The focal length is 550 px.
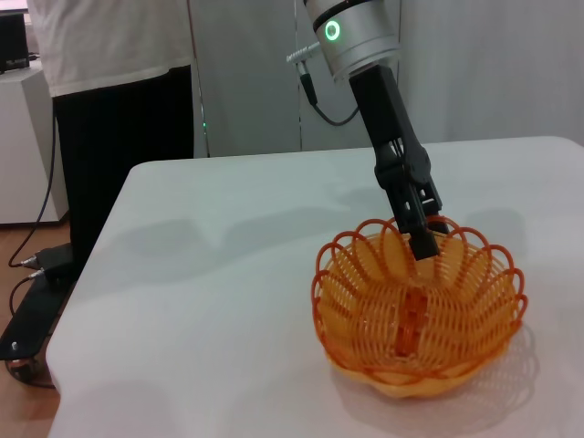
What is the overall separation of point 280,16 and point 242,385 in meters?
1.170

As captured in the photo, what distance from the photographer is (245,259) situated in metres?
0.455

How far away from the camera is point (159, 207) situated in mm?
543

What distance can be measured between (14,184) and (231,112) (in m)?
0.674

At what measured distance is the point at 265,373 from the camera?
338 millimetres

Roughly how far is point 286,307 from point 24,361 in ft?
3.159

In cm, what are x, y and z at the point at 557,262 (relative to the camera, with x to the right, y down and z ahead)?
(20.9, 3.4, 44.9)

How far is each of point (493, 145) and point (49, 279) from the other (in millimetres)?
1096

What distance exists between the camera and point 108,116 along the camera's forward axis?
3.283 feet

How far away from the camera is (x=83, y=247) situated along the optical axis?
44.45 inches

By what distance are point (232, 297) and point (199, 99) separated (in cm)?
111.7

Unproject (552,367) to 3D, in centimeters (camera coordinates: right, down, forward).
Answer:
(15.6, 9.0, 34.2)

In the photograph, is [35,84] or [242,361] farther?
[35,84]

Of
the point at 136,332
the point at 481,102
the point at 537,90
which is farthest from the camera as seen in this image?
the point at 481,102

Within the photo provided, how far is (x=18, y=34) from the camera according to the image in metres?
1.492

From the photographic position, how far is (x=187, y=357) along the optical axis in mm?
352

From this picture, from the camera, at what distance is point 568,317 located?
0.387 metres

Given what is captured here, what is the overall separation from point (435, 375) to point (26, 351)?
1.058 m

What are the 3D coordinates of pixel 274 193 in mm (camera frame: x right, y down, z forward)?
(-25, -28, 569)

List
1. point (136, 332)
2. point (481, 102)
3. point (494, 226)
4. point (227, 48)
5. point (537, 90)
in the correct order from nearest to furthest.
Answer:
point (136, 332)
point (494, 226)
point (537, 90)
point (481, 102)
point (227, 48)

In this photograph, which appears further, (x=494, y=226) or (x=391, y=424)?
(x=494, y=226)

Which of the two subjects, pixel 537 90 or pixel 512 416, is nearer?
pixel 512 416

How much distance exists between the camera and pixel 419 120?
1.341 meters
